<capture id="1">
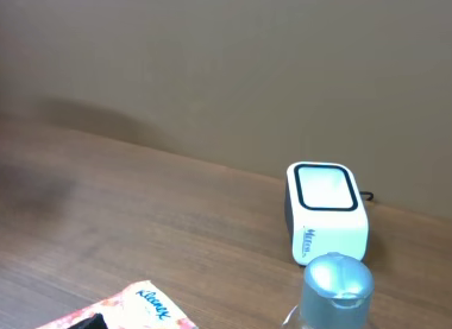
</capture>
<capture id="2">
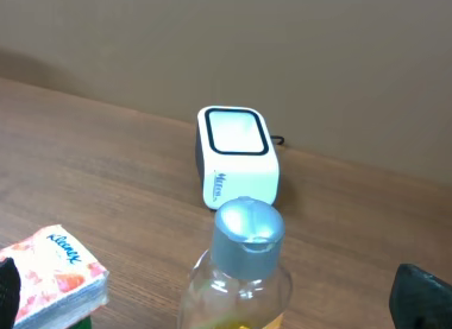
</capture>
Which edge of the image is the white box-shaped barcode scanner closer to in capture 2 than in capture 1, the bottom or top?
top
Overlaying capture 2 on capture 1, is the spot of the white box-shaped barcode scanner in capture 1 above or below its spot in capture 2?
below
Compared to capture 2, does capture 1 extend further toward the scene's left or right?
left
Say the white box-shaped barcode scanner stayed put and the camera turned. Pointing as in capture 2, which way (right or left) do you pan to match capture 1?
left
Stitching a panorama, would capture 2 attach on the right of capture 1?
yes
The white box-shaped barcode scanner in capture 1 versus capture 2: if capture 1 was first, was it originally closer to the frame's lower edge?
yes
